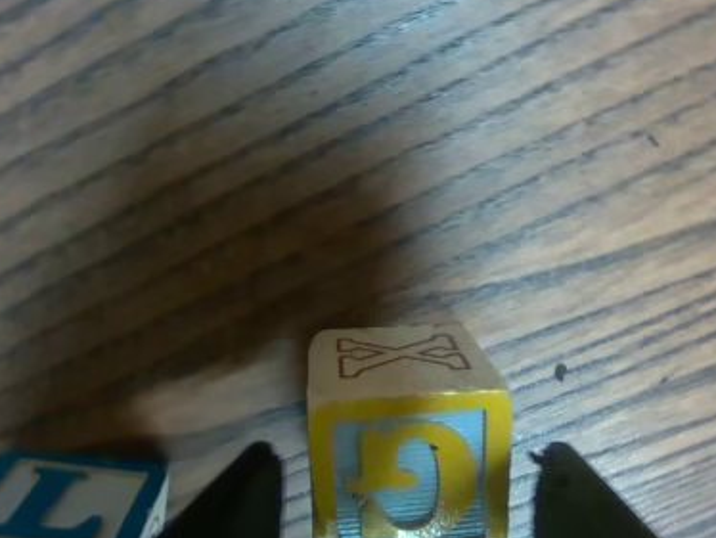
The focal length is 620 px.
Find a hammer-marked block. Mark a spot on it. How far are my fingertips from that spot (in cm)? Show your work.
Where the fingertips would meet: pixel (394, 476), depth ≈ 9.5 cm
Hammer-marked block: pixel (408, 395), depth ≈ 8.9 cm
Ahead = object depth − fingertip depth = 8.9 − 9.5 = -0.6 cm
Right of the fingertips ≈ 0.2 cm
Down from the fingertips ≈ -1.4 cm
Total distance = √(ahead² + right² + down²) = √((-0.6)² + 0.2² + (-1.4)²) = 1.5 cm
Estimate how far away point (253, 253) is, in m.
0.11
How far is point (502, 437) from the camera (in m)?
0.09
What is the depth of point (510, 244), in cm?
11.7
